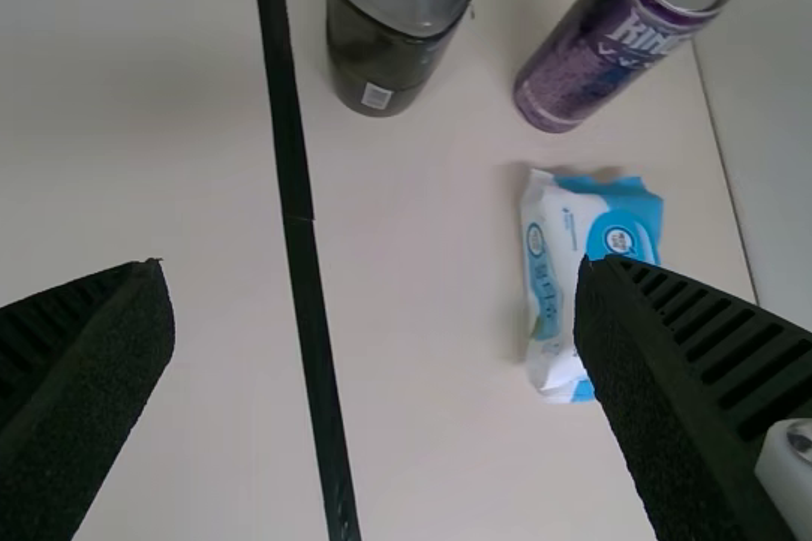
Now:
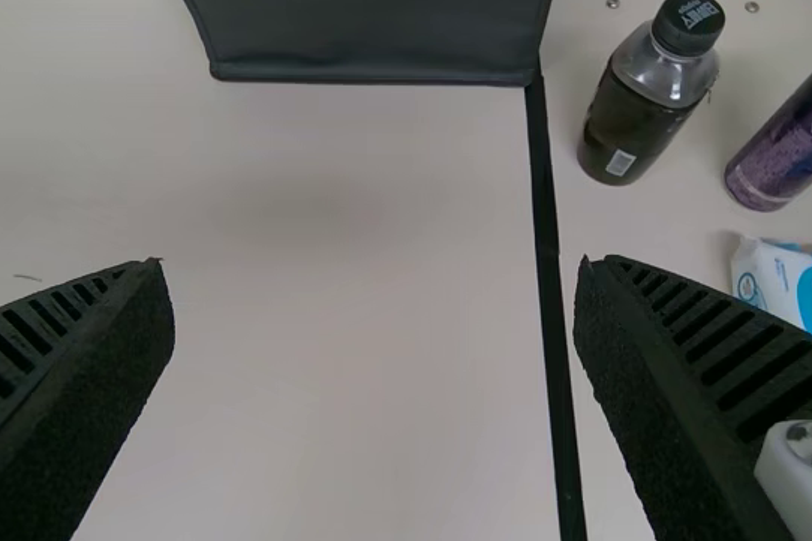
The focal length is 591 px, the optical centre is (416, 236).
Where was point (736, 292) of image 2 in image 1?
[525, 240]
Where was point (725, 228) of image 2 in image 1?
[516, 158]
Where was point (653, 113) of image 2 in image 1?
[398, 43]
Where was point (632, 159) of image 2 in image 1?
[389, 93]
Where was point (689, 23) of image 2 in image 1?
out of view
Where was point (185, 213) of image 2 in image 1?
out of view
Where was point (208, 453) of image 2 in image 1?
out of view
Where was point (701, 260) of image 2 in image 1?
[487, 203]
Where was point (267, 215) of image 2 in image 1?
out of view
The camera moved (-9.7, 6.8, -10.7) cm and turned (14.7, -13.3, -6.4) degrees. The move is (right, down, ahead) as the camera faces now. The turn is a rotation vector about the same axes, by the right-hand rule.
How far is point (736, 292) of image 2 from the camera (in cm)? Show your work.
In image 1: (525, 240)
Lens distortion: small
Corrected for the turn = (525, 240) rotated by (-14.7, 13.3, 6.4) degrees = (674, 424)
Shift in y = 424 - 292 = 132 px
Pixels from centre = 424 - 236 = 188 px
Depth = (focal length * move down - pixels from centre * move ahead) / shift = (591 * 6.8 - 188 * (-10.7)) / 132 = (4018.8 - (-2011.6)) / 132 = 6030.4 / 132 = 45.7 cm
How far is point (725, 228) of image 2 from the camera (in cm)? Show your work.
In image 1: (516, 158)
Lens distortion: small
Corrected for the turn = (516, 158) rotated by (-14.7, 13.3, 6.4) degrees = (667, 331)
Shift in y = 331 - 228 = 103 px
Pixels from centre = 331 - 236 = 95 px
Depth = (focal length * move down - pixels from centre * move ahead) / shift = (591 * 6.8 - 95 * (-10.7)) / 103 = (4018.8 - (-1016.5)) / 103 = 5035.3 / 103 = 48.9 cm
